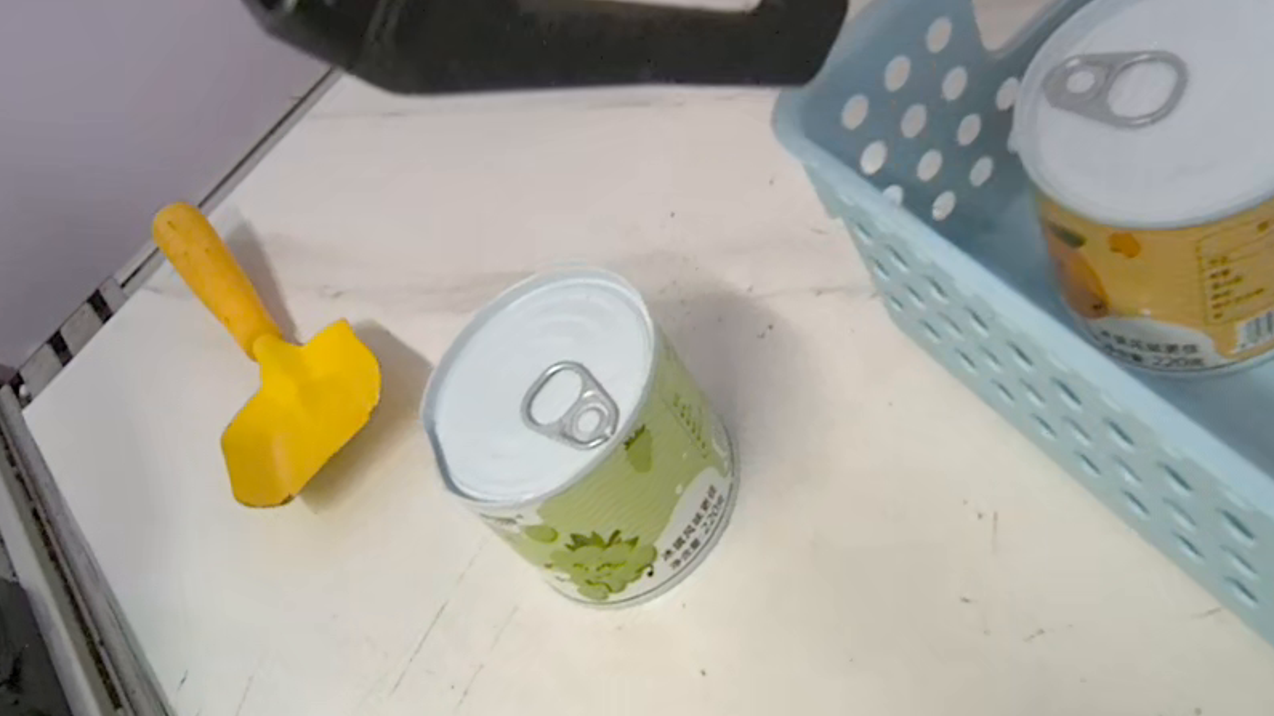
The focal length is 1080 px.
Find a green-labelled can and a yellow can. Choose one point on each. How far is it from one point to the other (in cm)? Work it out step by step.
Green-labelled can: pixel (566, 412), depth ≈ 29.3 cm
Yellow can: pixel (1186, 125), depth ≈ 25.1 cm
Difference in the image plane ≈ 16.0 cm
Depth difference = 29.3 - 25.1 = 4.2 cm
Straight-line distance = √(difference in the image plane² + depth difference²) = √(16.0² + 4.2²) = 16.5 cm
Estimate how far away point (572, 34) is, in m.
0.139
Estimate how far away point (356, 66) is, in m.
0.126
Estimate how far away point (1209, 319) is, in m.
0.266
